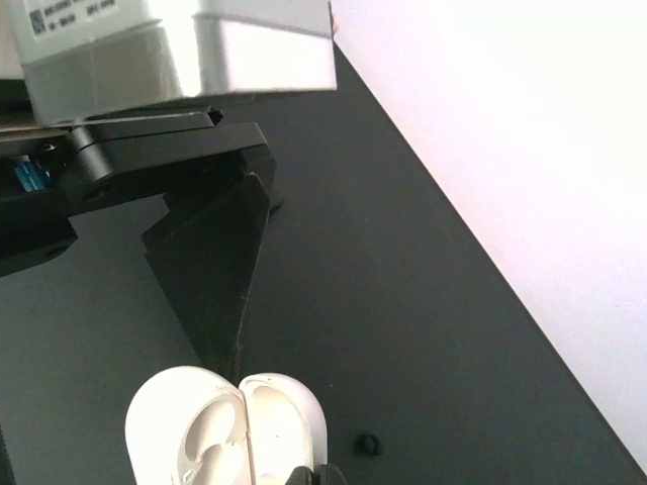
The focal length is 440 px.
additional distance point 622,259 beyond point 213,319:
464 mm
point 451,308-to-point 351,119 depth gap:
102 mm
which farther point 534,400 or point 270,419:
point 534,400
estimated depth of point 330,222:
600 mm
